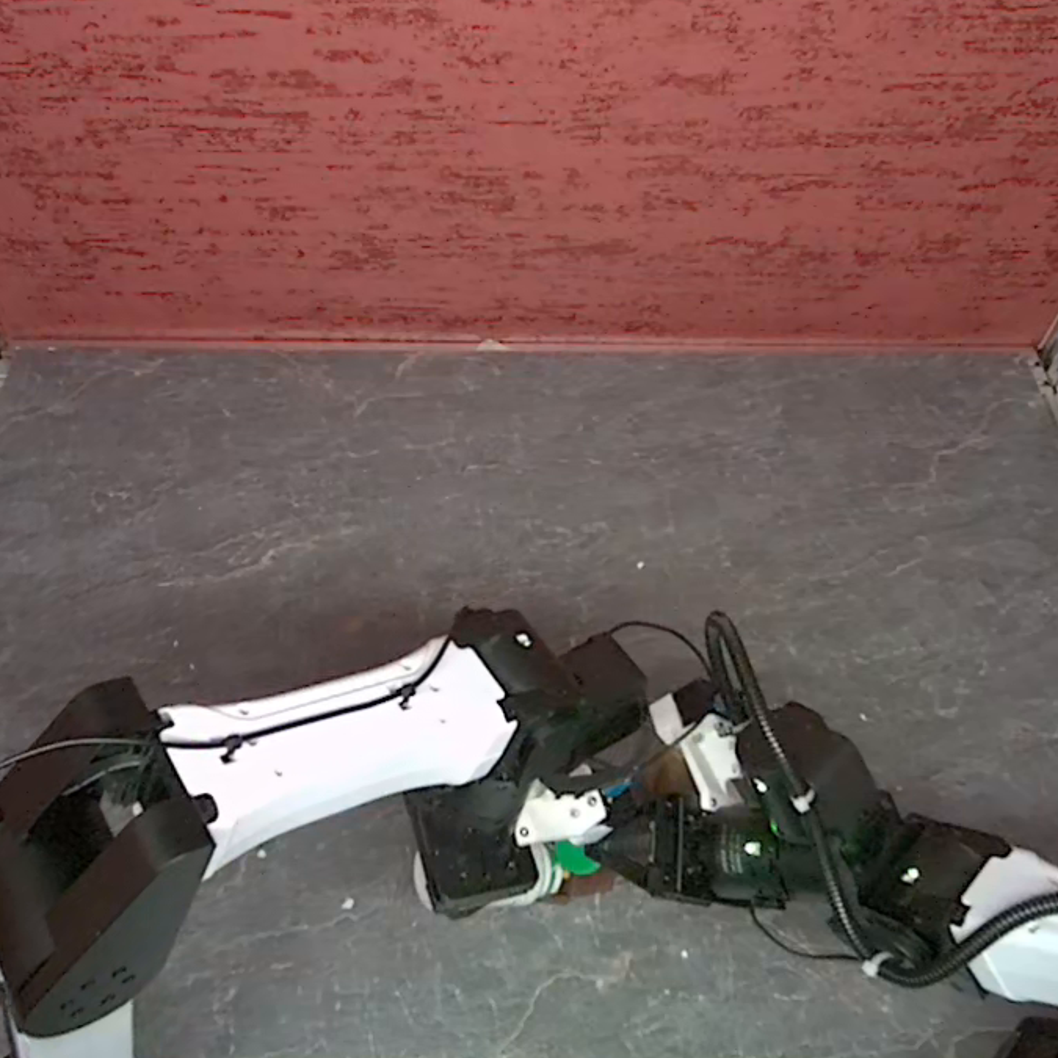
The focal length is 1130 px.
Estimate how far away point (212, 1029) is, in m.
0.815
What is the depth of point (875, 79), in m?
1.008
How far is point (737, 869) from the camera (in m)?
0.723
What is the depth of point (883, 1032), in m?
0.812
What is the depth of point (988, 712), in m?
0.974
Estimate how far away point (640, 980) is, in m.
0.835
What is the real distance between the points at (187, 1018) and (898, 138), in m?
0.958
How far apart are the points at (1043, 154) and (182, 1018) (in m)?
1.053
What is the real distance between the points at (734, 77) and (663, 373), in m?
0.333
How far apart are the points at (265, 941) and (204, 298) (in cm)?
66.9
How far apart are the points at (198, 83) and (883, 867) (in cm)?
83.2
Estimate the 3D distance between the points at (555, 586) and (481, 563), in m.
0.073
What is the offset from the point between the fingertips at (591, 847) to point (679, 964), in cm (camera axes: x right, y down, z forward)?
6.7, 9.5, 2.1
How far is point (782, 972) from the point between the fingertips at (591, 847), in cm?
17.6
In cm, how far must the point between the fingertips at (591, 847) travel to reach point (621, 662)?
19.9
